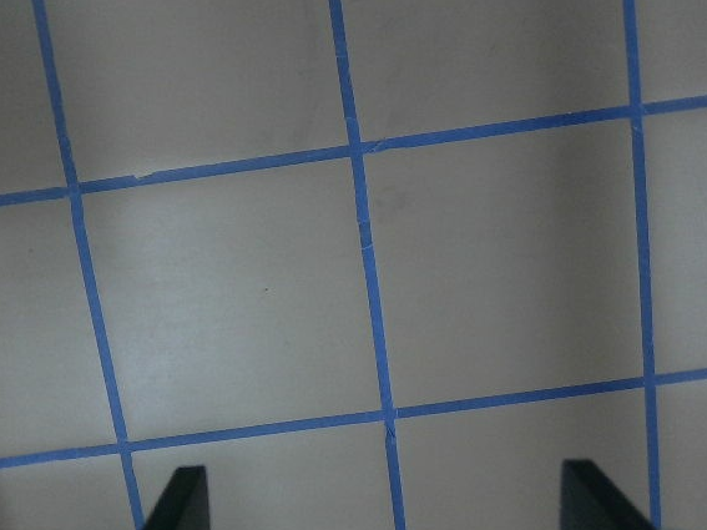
<question>How far is the spot at pixel 520,424 to the spot at pixel 70,46? [centimeters] Just the number.</question>
<answer>51</answer>
<question>Need depth of the spot at pixel 15,34 from the camera. [centimeters] Just the number.</question>
<answer>47</answer>
<question>How far is the spot at pixel 6,453 located from the spot at pixel 228,489? [centimeters] Just the number.</question>
<answer>21</answer>
<question>Taking depth into account, what's the distance between the spot at pixel 561,296 and the spot at pixel 675,257? [centimeters] Just the number.</question>
<answer>10</answer>
<question>Estimate depth: the spot at pixel 520,424. [centimeters] Just the number.</question>
<answer>53</answer>
<question>Camera distance of the spot at pixel 70,46? [centimeters] Just the number.</question>
<answer>48</answer>
<question>Can you tell how far the spot at pixel 228,489 is from the camera? [centimeters] Just the number.</question>
<answer>54</answer>
